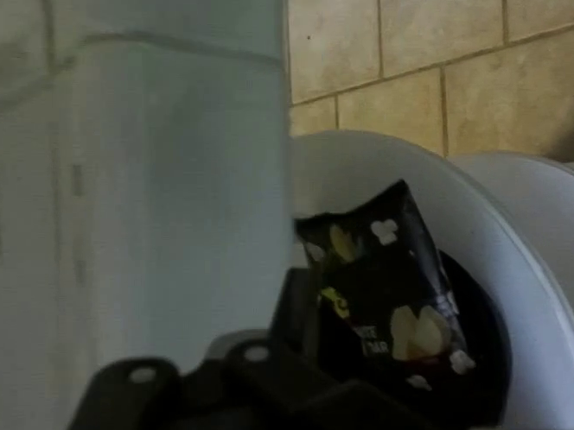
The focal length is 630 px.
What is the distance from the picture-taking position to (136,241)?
0.615ft

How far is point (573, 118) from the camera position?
41.57 inches

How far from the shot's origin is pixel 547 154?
1093mm

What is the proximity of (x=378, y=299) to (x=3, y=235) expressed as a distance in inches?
10.10

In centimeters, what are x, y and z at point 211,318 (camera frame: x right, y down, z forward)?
(-2.2, 3.1, 19.4)

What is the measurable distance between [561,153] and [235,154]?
3.309ft

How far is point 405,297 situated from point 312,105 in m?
1.23

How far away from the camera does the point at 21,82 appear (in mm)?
242

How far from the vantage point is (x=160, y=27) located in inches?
7.43

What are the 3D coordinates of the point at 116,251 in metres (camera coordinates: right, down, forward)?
(-0.048, 0.011, 0.189)

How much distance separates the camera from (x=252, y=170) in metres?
0.20

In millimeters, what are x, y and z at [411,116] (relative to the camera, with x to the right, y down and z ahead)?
(270, -214, 1349)

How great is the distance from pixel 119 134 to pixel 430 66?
1.21 meters

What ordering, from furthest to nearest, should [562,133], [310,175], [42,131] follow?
[562,133] → [310,175] → [42,131]

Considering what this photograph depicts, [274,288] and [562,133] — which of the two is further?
[562,133]

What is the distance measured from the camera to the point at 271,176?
8.19 inches

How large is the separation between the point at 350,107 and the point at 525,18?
0.48m

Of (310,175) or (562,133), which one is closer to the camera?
(310,175)

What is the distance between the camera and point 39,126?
0.23m

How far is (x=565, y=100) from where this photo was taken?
1.07 m

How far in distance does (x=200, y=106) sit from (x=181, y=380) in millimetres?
101

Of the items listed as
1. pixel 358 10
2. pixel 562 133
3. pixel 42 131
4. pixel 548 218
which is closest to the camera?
pixel 42 131

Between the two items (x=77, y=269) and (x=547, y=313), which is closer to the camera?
(x=77, y=269)
